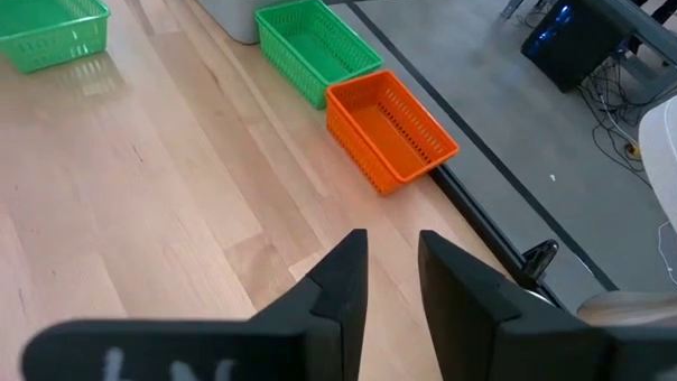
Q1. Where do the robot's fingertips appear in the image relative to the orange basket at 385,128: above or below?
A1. below

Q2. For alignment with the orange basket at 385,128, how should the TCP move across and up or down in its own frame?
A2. 27 mm to the right and 47 mm down

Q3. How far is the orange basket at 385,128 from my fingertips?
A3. 428 mm

